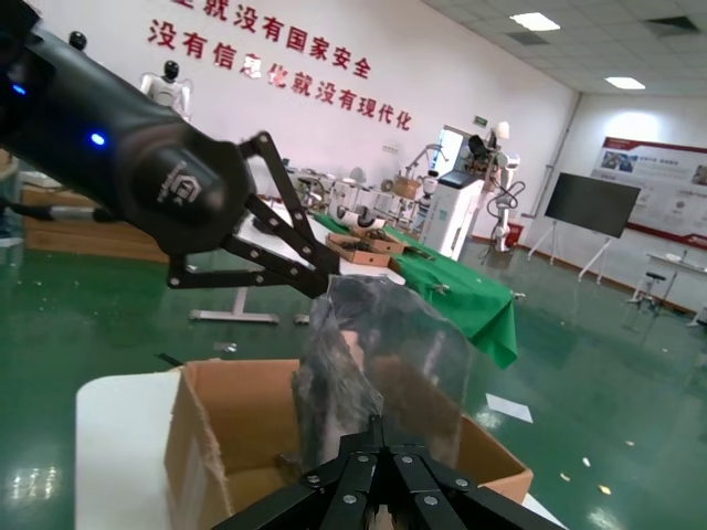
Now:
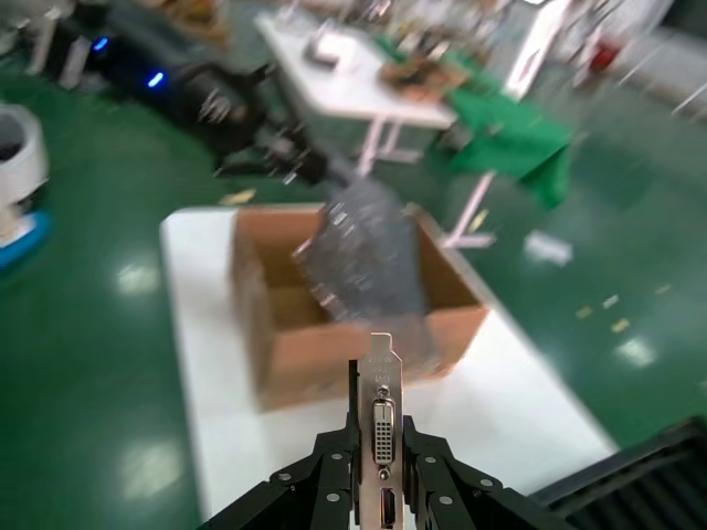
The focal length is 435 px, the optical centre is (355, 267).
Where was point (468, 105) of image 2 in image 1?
[415, 268]
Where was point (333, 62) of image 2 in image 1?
hidden
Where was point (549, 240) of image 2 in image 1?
[504, 402]
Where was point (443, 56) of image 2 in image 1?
[384, 227]
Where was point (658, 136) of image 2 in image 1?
[573, 297]
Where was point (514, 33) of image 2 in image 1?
[439, 212]
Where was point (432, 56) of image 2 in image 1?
[375, 225]
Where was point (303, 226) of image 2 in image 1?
[271, 383]
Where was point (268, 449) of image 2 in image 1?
out of view
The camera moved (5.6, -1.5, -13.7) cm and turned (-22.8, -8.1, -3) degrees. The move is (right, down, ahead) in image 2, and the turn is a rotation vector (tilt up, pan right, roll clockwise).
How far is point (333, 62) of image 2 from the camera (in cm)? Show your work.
Match in image 1: hidden, so can't triangulate
Estimated depth ≈ 177.1 cm
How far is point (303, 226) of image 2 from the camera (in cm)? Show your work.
Match in image 1: (271, 383)
Lens distortion: small
Without the rotation = (271, 383) rotated by (22.8, 8.1, 3) degrees = (334, 203)
Shift in x = 334 - 303 = 31 px
Pixels from centre = 334 - 355 = -21 px
Depth = (focal length · move right - pixels from centre · move ahead) / shift = (435 · 5.6 - (-21) · (-13.7)) / 31 = (2436 - 287.7) / 31 = 2148.3 / 31 = 69.3 cm
